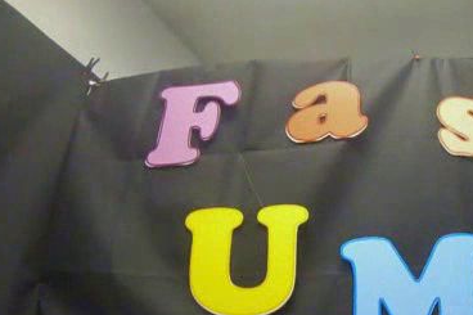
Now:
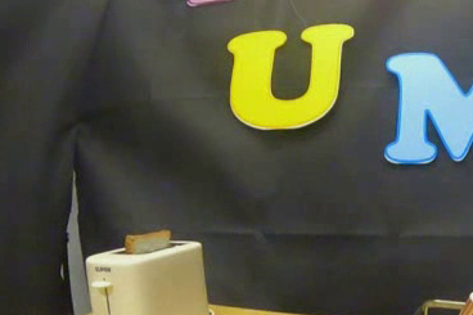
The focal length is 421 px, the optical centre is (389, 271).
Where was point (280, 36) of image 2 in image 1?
[237, 215]
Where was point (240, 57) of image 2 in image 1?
[199, 236]
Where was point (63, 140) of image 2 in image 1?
[26, 299]
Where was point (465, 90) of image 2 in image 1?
[417, 275]
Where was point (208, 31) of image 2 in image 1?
[167, 198]
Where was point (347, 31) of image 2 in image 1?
[302, 213]
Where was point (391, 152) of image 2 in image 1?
out of view
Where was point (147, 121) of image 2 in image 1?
[109, 291]
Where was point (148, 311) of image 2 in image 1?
out of view
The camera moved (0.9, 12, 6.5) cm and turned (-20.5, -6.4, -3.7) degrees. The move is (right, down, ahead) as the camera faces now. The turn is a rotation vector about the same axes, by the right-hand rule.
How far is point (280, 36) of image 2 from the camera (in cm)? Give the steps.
In image 1: (237, 215)
Lens distortion: too large to triangulate
Depth ≈ 83.2 cm
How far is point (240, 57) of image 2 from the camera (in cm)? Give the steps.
In image 1: (199, 236)
Lens distortion: too large to triangulate
Depth ≈ 85.5 cm
